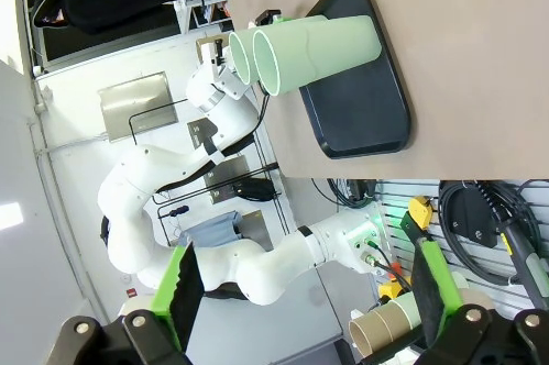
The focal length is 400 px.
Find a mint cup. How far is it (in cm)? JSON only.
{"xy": [299, 54], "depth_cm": 47.4}
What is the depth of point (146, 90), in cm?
402.5
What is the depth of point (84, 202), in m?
3.662
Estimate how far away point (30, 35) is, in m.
3.606
